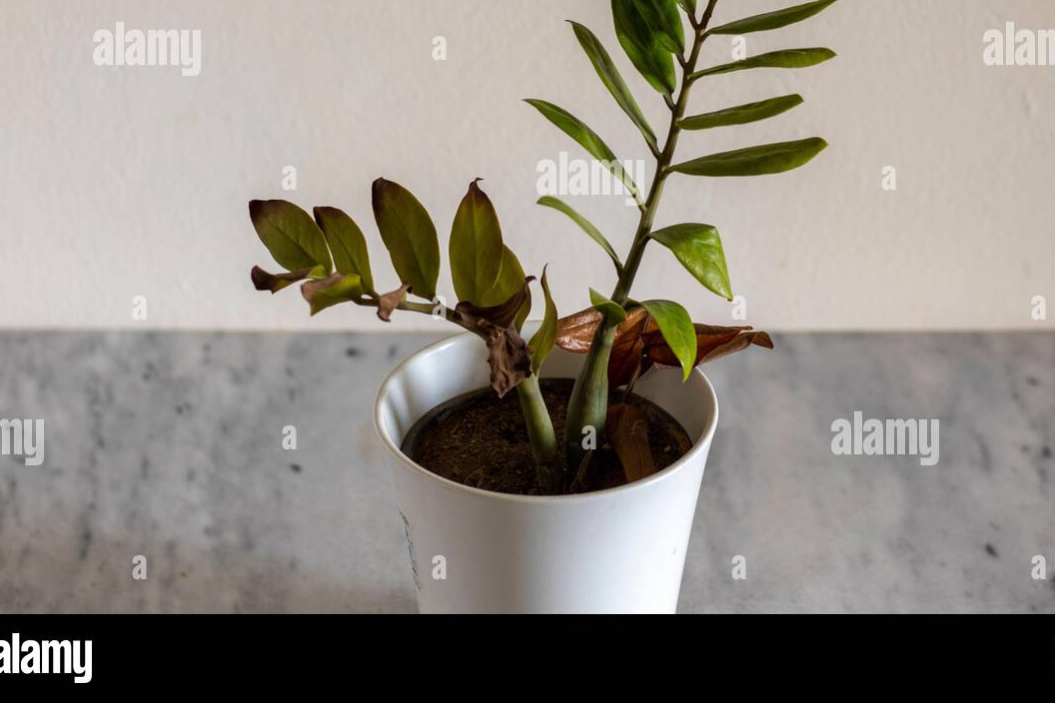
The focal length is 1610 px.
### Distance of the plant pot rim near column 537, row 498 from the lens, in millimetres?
613 mm

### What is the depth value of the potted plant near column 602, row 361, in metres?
0.643 m

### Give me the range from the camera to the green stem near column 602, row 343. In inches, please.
25.1 in

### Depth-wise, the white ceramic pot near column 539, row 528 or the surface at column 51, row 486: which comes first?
the white ceramic pot near column 539, row 528

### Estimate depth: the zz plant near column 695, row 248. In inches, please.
23.6 in

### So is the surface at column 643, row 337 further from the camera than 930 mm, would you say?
no

